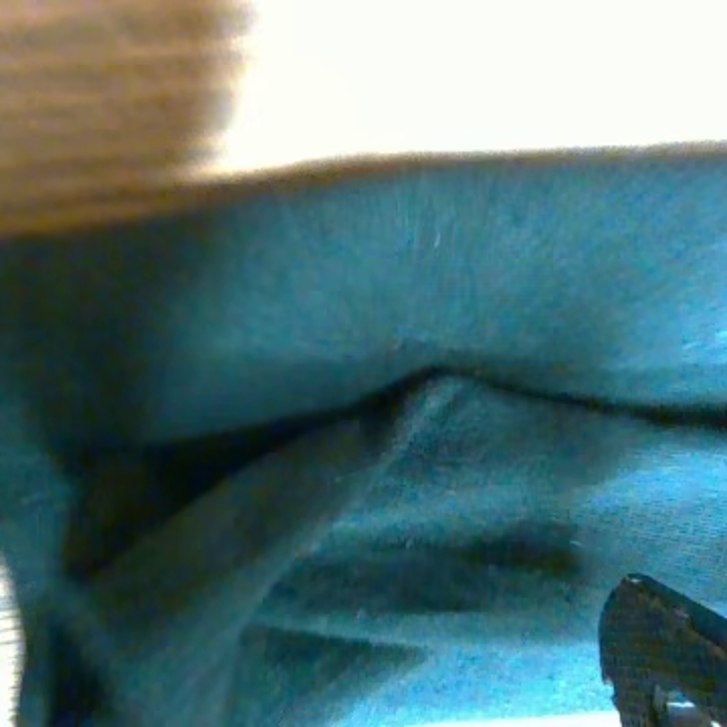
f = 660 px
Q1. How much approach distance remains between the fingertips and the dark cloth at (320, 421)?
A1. About 34 millimeters.

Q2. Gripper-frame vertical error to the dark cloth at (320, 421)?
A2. Up by 9 millimeters.

